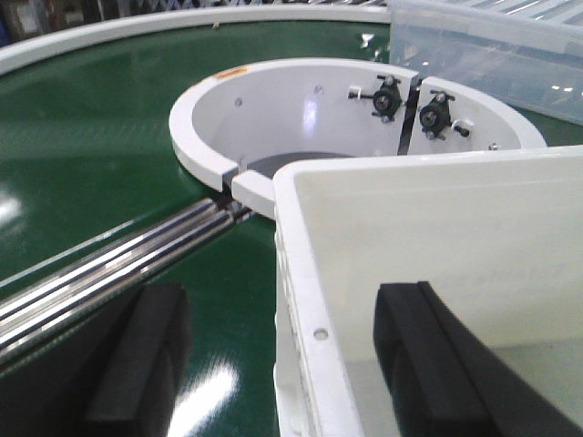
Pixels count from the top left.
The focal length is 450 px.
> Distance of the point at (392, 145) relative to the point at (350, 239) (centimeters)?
78.8 cm
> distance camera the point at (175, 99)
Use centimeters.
97.2 cm
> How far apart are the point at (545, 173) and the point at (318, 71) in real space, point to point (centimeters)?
78.9 cm
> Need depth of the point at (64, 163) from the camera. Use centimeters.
75.6 cm
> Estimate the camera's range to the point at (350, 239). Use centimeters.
34.6 cm
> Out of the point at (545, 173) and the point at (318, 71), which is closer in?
The point at (545, 173)
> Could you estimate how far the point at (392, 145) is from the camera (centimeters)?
108.5 cm
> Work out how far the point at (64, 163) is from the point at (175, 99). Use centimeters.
29.8 cm
